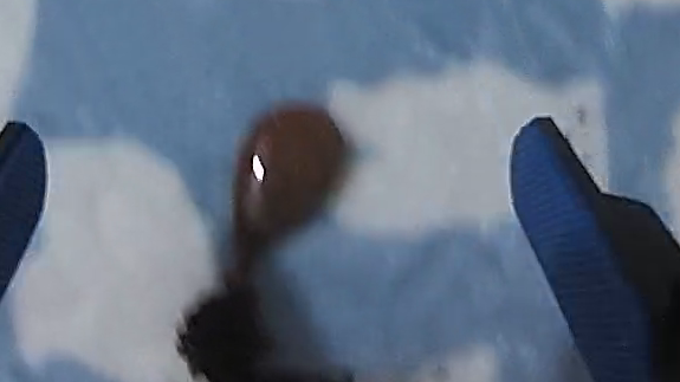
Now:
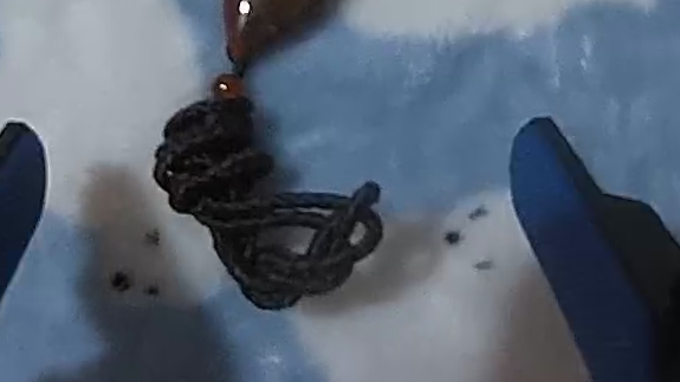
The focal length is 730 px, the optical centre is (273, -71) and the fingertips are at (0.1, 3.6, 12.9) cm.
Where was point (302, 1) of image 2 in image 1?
[298, 203]
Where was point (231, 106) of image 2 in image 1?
[238, 293]
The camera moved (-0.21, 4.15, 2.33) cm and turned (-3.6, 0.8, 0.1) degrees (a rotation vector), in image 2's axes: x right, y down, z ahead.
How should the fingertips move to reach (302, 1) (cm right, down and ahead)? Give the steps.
Match in image 1: (298, 203)
Lens distortion: too large to triangulate
Estimated depth ≈ 14.6 cm
Right of the camera = (x − centre x) × depth / focal length = (302 − 273) × 14.6 / 730 = 0.6 cm
Down from the camera = (y − centre y) × depth / focal length = (1 − (-71)) × 14.6 / 730 = 1.4 cm
From the fingertips = (right, down, depth) − fingertips = (0.6, 1.4, 14.6) − (0.1, 3.6, 12.9) = (0.5, -2.2, 1.7) cm
Between the fingers? no
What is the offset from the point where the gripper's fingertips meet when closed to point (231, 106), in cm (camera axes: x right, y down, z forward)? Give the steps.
Match in image 1: (238, 293)
Lens distortion: too large to triangulate
Estimated depth ≈ 13.5 cm
Right of the camera = (x − centre x) × depth / focal length = (231 − 273) × 13.5 / 730 = -0.8 cm
Down from the camera = (y − centre y) × depth / focal length = (106 − (-71)) × 13.5 / 730 = 3.3 cm
From the fingertips = (right, down, depth) − fingertips = (-0.8, 3.3, 13.5) − (0.1, 3.6, 12.9) = (-0.9, -0.3, 0.6) cm
Between the fingers? maybe
